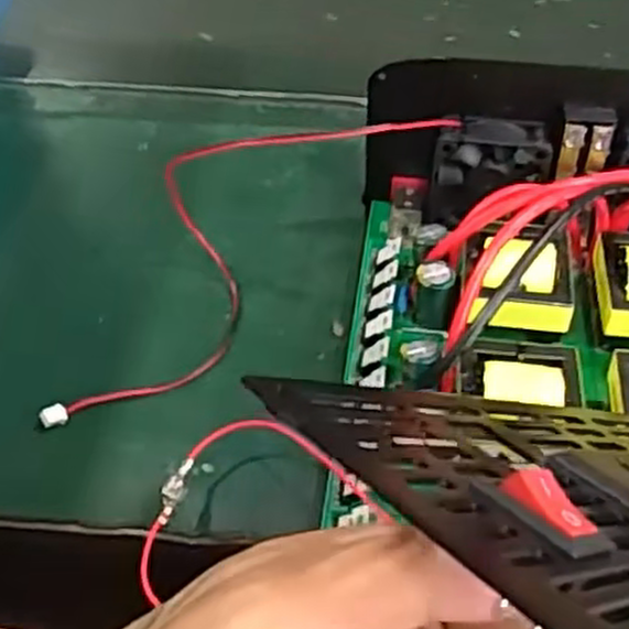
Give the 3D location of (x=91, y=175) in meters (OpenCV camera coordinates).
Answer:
(-0.116, -0.073, 0.454)

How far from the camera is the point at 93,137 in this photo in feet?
1.562

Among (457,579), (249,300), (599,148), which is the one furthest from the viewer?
(249,300)

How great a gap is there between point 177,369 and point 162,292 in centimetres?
4.9

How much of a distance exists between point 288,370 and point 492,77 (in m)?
0.152

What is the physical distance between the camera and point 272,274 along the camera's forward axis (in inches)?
15.70

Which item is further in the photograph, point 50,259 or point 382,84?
point 50,259

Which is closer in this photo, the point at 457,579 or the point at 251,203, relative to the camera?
the point at 457,579

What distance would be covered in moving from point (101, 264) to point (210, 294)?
60 mm

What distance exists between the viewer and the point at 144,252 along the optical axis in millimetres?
412

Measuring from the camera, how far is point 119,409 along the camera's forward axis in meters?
0.348

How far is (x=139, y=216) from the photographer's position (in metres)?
0.432

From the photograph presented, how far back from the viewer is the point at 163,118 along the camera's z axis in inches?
18.99

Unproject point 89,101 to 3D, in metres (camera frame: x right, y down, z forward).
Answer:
(-0.130, -0.124, 0.499)

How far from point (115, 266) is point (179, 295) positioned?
0.041 meters

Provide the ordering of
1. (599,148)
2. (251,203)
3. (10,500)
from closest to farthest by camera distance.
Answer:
1. (10,500)
2. (599,148)
3. (251,203)

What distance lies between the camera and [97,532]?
31.6 cm

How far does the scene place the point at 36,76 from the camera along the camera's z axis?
0.524 m

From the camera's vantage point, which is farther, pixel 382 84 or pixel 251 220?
pixel 251 220

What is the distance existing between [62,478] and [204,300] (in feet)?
0.328

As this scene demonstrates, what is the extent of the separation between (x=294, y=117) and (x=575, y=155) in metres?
0.181

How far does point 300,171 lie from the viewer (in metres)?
0.444

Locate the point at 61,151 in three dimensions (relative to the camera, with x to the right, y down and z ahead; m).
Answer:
(-0.136, -0.088, 0.468)
